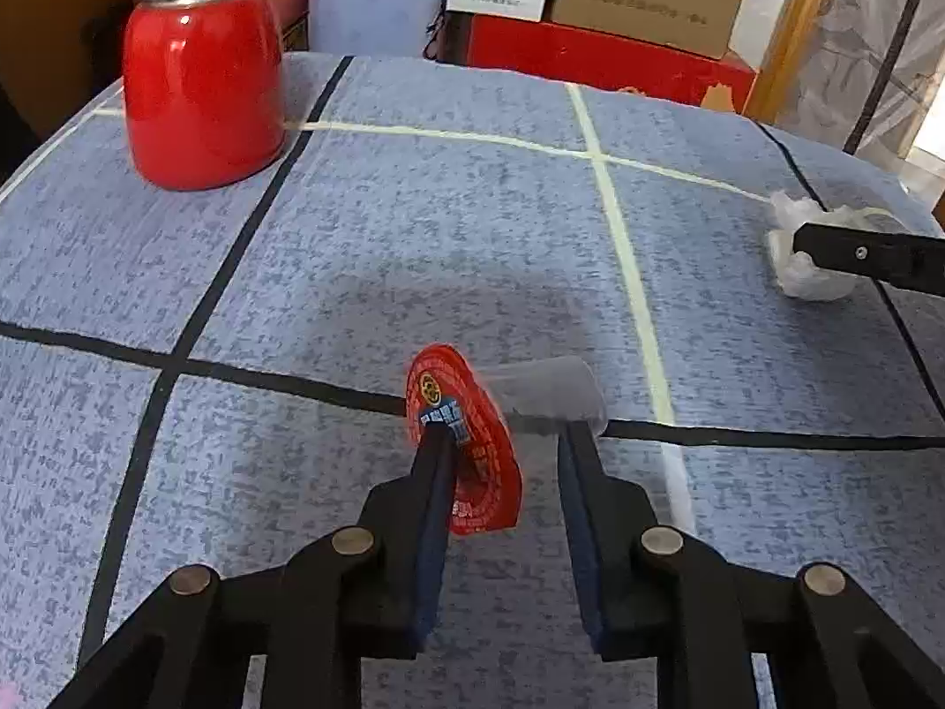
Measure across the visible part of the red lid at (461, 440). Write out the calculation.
Physical size ≈ 4.5 cm
Opposite edges: (422, 349), (500, 530)
Size in pixels = sqrt((500 - 422)^2 + (530 - 349)^2) = 197 px
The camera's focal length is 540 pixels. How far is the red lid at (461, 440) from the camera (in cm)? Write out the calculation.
Distance = focal length * physical size / size in pixels = 540 * 4.5 / 197 = 12.3 cm
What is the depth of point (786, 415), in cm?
17.6
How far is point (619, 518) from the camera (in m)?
0.085
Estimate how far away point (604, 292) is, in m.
0.205
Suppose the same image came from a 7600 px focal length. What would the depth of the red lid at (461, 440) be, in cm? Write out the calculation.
Distance = focal length * physical size / size in pixels = 7600 * 4.5 / 197 = 173.6 cm
